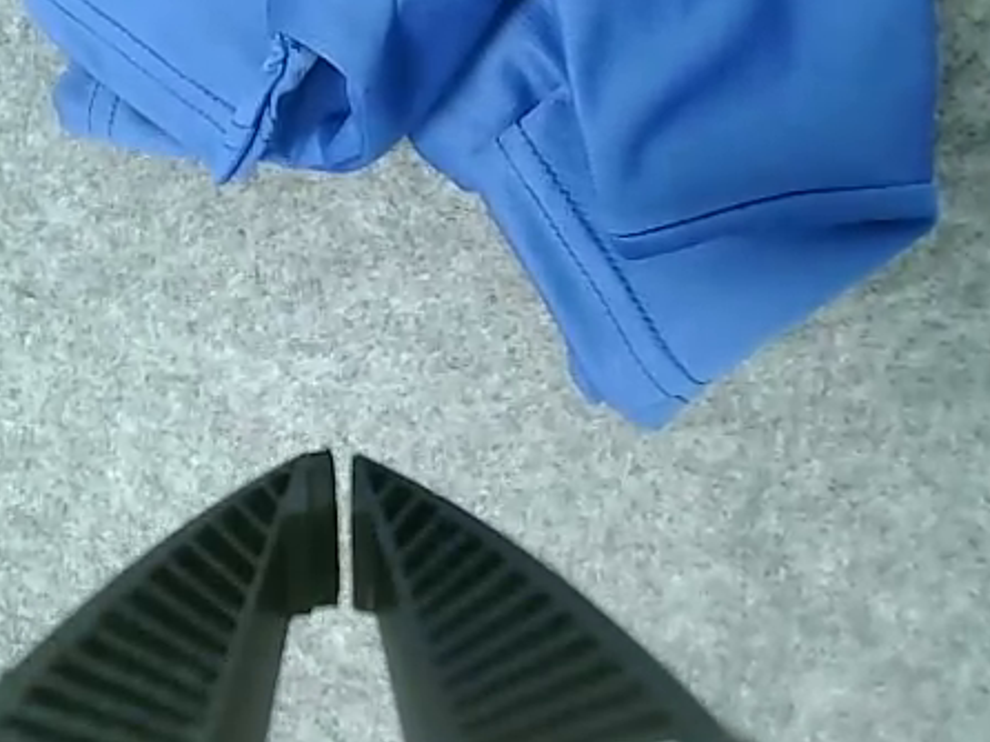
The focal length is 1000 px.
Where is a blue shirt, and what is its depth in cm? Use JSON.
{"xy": [576, 63], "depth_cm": 18.9}
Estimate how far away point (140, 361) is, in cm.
29.1
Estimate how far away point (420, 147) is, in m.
0.249
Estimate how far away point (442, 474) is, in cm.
26.4
